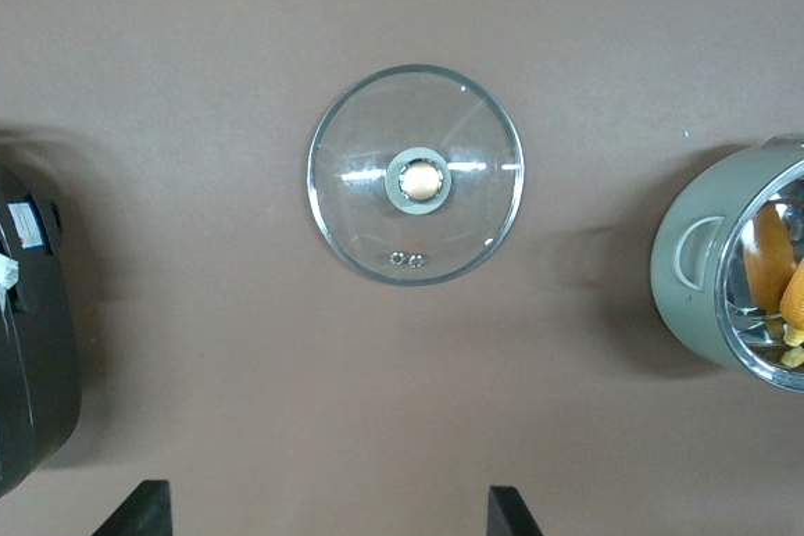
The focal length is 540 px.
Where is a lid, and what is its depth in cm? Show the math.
Position in the image: (471, 214)
Endpoints: (415, 64), (415, 285)
Size in the image = 285 - 64 = 221 px
True size: about 24.2 cm
Distance = focal length * true size / size in the image = 540 * 24.2 / 221 = 59.1 cm
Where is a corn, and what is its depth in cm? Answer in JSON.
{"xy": [771, 250], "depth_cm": 52.7}
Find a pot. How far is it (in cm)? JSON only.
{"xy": [693, 271], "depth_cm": 52.0}
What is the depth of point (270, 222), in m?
0.617
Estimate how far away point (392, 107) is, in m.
0.588
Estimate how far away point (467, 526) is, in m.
0.707
